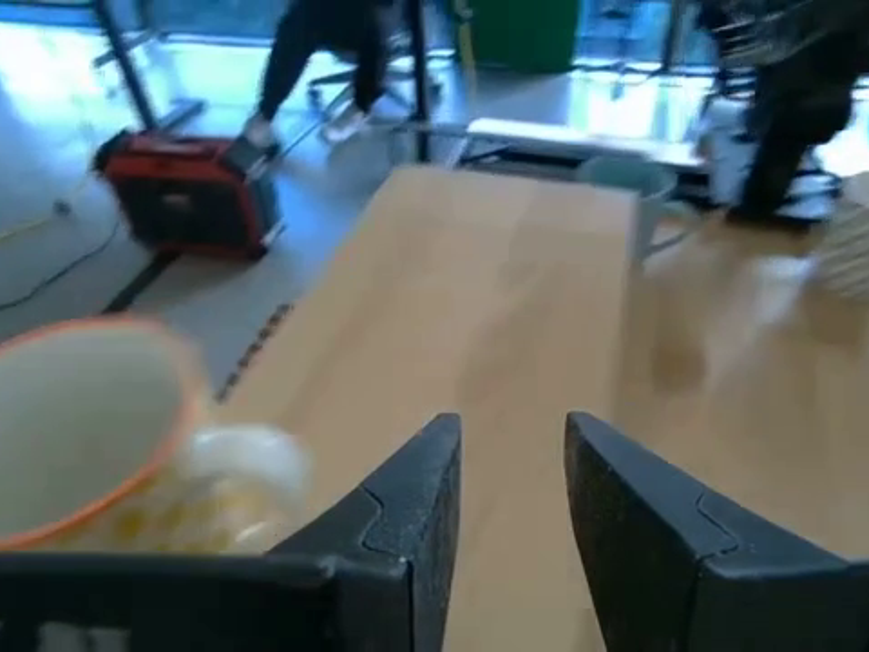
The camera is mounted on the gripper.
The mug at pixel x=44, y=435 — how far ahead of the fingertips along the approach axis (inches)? 2.7
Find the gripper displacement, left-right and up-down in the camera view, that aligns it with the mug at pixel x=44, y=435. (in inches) left: 5.6, then down: 1.6
